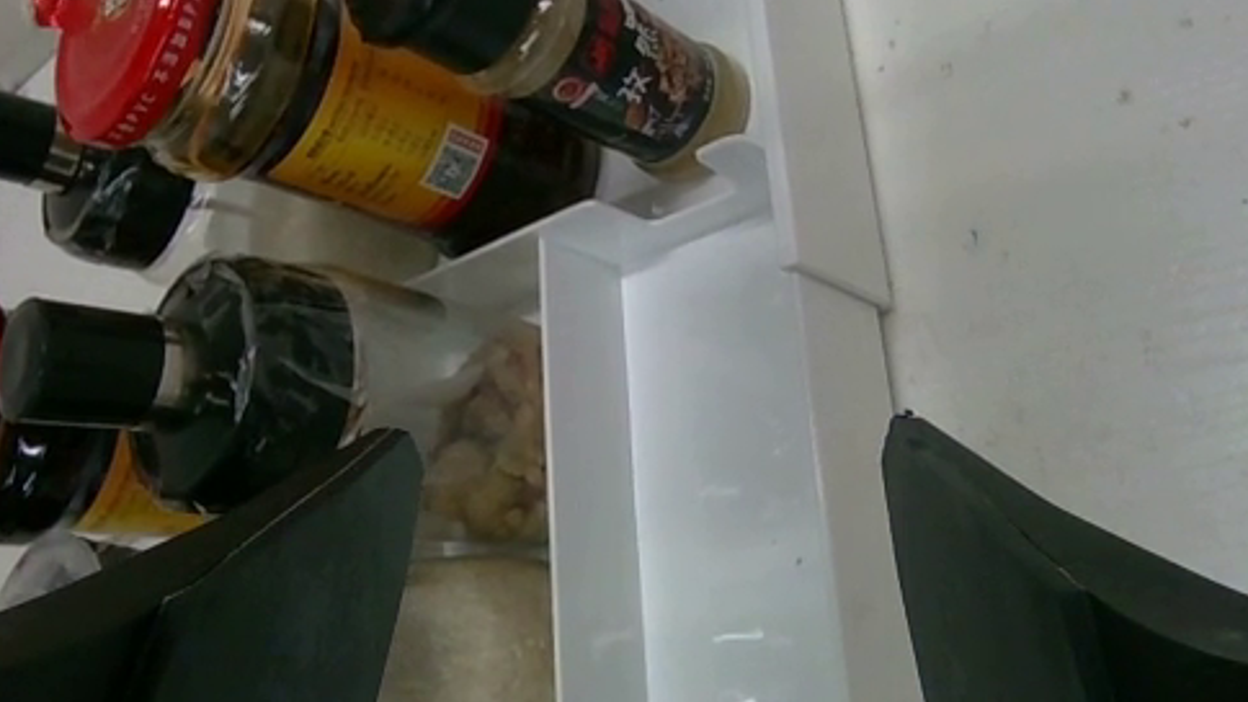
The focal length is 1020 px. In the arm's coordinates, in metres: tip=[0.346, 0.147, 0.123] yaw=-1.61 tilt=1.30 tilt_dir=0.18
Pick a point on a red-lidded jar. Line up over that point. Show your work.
Red-lidded jar: at (210, 52)
Where the gripper would land: (956, 520)
Gap right in the image ≈ -0.104 m
Gap up in the image ≈ 0.100 m
Image right, in the arm's axes = (cos(yaw), sin(yaw)) = (cos(-1.61), sin(-1.61)) = (-0.039, -0.999)
Image up, in the arm's axes = (-sin(yaw), cos(yaw)) = (0.999, -0.039)
Move = gap right × image right + gap up × image up = -0.104 × (-0.039, -0.999) + 0.100 × (0.999, -0.039) = (0.104, 0.100) m
Goal = tip + move = (0.346, 0.147) + (0.104, 0.100) = (0.450, 0.247) m
Distance to move = √(0.104² + 0.100²) = 0.144 m
Lined up before moving (within 0.02 m)? 0.144 ≥ 0.02, so no
